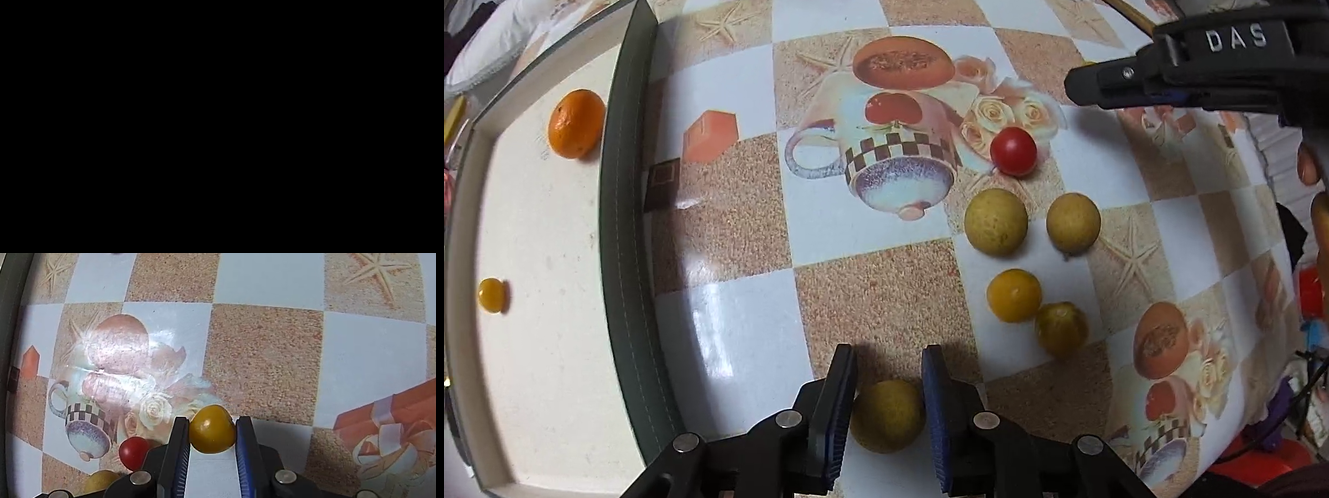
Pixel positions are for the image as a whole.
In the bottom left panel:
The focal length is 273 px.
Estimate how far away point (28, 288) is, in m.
0.229
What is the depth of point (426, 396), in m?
0.117
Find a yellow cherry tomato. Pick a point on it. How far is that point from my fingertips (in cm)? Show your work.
Where the fingertips would meet: at (213, 432), depth ≈ 12.9 cm
Yellow cherry tomato: at (212, 428), depth ≈ 11.3 cm
Ahead = object depth - fingertip depth = 11.3 - 12.9 = -1.6 cm
Right of the fingertips ≈ 0.0 cm
Down from the fingertips ≈ -0.6 cm
Straight-line distance = √(ahead² + right² + down²) = √((-1.6)² + 0.0² + (-0.6)²) = 1.7 cm
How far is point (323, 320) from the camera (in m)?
0.143
